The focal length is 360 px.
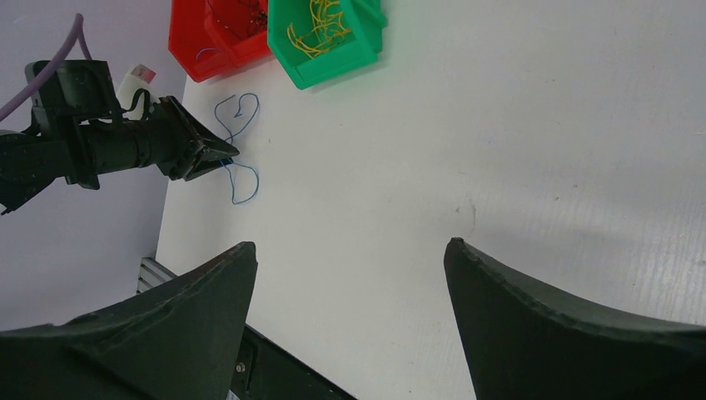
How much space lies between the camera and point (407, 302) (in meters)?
0.372

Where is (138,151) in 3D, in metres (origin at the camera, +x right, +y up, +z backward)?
(-0.251, 0.054, -0.431)

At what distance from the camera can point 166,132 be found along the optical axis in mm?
460

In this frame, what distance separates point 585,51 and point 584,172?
10.0 centimetres

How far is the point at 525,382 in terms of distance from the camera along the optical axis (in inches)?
3.13

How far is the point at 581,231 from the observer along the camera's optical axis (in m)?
0.283

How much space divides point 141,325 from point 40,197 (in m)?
0.740

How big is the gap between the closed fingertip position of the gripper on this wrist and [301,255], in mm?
333

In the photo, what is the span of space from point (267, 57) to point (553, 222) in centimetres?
45.3

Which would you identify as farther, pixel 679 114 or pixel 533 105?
pixel 533 105

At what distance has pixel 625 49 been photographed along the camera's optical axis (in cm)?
27.6

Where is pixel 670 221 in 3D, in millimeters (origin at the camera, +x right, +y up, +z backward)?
(231, -18, -251)

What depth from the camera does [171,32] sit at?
590 millimetres

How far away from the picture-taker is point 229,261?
0.383 feet

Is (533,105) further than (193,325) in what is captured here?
Yes

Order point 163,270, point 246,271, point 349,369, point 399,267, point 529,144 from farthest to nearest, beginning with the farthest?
point 163,270
point 349,369
point 399,267
point 529,144
point 246,271

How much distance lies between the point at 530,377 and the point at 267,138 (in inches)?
19.59

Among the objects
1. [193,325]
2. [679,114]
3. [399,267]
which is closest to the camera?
[193,325]

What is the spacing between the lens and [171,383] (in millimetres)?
79

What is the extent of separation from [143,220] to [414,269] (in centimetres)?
63.2

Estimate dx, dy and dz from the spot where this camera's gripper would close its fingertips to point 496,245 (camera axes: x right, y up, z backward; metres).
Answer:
(0.136, -0.026, -0.173)

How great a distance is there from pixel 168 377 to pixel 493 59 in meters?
0.358

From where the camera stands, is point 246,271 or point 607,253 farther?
point 607,253

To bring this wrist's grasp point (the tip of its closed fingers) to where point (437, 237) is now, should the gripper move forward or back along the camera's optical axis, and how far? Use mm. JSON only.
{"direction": "forward", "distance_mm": 209}

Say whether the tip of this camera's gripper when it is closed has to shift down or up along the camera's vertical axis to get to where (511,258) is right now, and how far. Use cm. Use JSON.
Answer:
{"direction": "down", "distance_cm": 3.7}

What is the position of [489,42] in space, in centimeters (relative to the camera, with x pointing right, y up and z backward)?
(13.7, 14.7, -34.2)

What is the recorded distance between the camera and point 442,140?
0.364 metres
